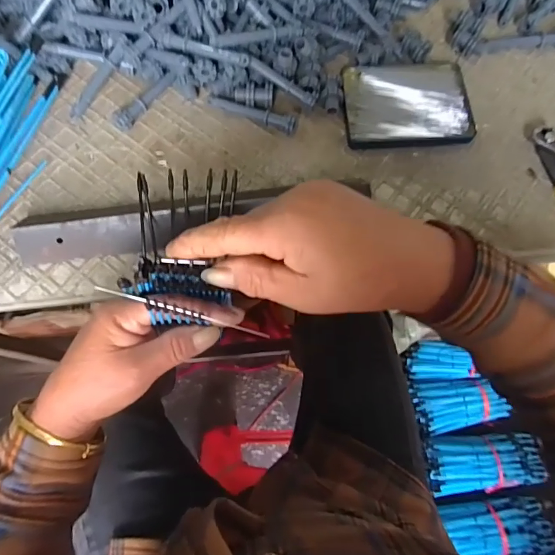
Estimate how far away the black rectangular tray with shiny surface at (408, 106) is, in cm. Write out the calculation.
Opposite edges: (344, 109), (469, 102)
Physical span ≈ 13.0 cm
Span in the image = √((469 - 344)² + (109 - 102)²) = 125 px
Focal length ≈ 420 px
Distance = focal length · physical span / span in the image = 420 · 13.0 / 125 = 43.7 cm
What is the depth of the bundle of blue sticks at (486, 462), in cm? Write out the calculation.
Opposite edges: (427, 471), (542, 459)
Physical span ≈ 26.3 cm
Span in the image = √((542 - 427)² + (471 - 459)²) = 116 px
Distance = focal length · physical span / span in the image = 420 · 26.3 / 116 = 95.2 cm
